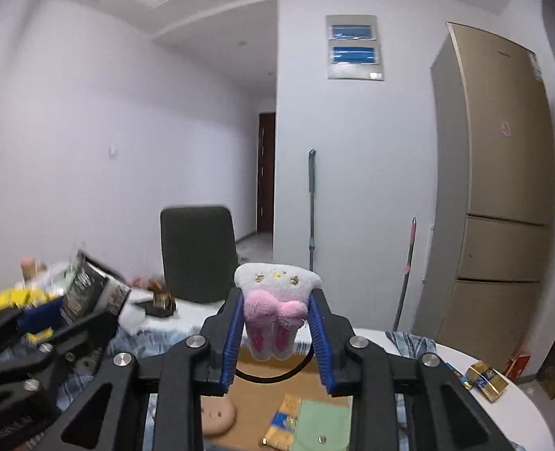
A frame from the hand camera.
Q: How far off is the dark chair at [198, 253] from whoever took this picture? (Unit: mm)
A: 1142
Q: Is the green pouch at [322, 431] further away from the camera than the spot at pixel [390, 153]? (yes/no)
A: no
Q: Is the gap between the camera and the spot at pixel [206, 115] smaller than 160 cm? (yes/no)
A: no
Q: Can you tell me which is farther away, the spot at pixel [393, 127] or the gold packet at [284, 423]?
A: spot at pixel [393, 127]
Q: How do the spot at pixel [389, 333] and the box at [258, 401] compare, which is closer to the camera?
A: box at [258, 401]
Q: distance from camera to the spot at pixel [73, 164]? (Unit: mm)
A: 1223
